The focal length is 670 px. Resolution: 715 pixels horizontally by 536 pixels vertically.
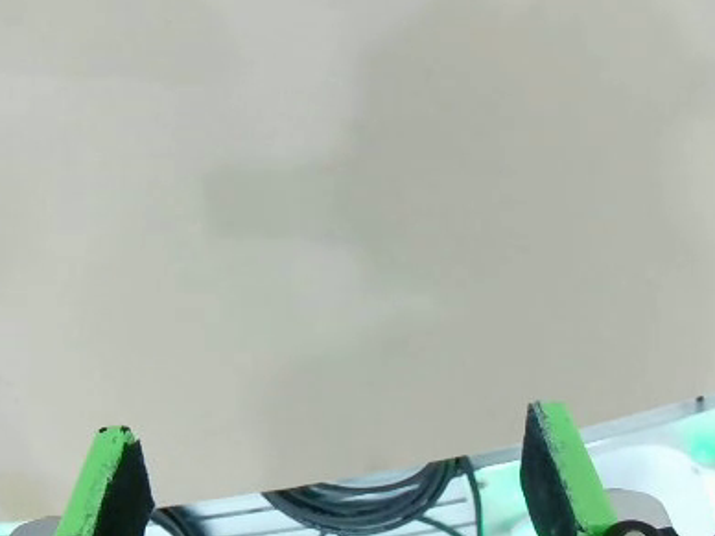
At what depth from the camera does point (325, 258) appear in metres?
0.269

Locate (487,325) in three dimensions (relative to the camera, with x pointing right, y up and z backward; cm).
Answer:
(5.5, -2.4, -27.6)

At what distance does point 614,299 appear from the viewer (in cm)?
26.5

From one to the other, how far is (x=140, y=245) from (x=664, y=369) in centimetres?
23.7

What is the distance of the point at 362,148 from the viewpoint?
0.246 meters

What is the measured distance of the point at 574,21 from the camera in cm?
21.7

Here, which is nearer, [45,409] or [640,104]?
[640,104]

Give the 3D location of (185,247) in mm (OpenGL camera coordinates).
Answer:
(-72, 9, -272)

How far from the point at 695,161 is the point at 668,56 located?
4.3cm

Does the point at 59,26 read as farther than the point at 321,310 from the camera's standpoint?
No

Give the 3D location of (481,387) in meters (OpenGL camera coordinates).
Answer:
(0.056, -0.053, -0.291)

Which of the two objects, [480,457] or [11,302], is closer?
[11,302]

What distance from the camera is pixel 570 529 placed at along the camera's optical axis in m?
0.096

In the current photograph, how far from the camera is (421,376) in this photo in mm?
291

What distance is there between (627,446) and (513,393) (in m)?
0.239

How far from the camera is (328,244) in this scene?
26.5 cm

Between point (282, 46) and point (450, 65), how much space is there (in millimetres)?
60

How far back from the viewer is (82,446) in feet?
1.093

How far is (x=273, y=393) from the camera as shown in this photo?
0.302m

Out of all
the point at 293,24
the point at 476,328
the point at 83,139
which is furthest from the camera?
the point at 476,328

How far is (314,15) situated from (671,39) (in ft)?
0.428

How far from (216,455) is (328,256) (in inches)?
5.09

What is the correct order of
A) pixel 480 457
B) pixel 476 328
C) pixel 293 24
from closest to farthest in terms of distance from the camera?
pixel 293 24 < pixel 476 328 < pixel 480 457
